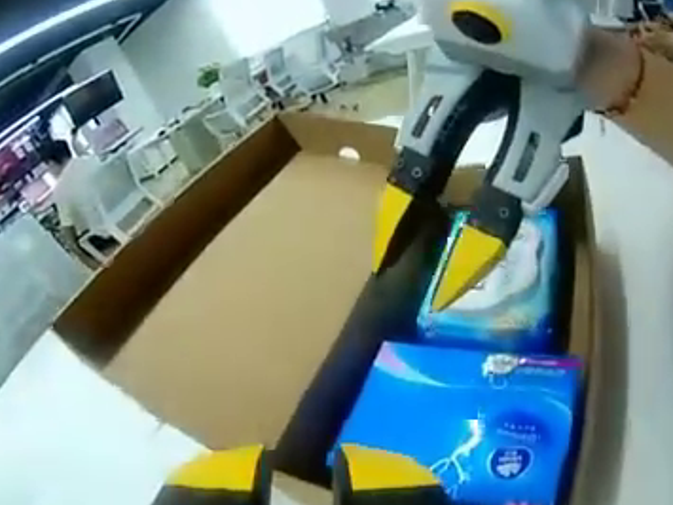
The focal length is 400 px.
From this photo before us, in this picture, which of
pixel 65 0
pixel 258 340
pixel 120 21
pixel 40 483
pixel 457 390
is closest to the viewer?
pixel 457 390

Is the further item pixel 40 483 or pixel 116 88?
pixel 116 88

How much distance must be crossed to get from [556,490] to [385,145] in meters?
0.311

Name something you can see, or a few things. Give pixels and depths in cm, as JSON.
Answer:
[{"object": "cardboard shoe box", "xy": [228, 287], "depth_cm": 27.3}, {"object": "paler blue-and-white pack", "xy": [503, 278], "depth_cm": 26.5}, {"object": "white table", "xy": [38, 458], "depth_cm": 38.0}, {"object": "bright blue soft tissue pack", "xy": [474, 430], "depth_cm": 18.7}]

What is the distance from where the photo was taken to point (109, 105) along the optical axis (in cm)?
303.9

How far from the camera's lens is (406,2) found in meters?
3.791

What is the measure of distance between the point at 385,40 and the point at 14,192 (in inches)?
117.68

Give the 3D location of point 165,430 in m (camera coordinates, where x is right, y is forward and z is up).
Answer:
(-0.174, 0.357, -0.184)

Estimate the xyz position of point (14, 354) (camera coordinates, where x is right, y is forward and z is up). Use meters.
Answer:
(-0.837, 0.765, -0.258)

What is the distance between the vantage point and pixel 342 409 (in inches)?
9.43

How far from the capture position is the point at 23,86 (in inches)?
154.58

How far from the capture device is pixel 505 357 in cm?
21.7

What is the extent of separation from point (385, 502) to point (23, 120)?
6452 millimetres

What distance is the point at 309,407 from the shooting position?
0.216 m

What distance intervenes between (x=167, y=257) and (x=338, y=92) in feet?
15.053

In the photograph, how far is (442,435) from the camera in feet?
0.634

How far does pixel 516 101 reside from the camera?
0.180m

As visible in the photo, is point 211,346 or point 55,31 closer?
point 211,346
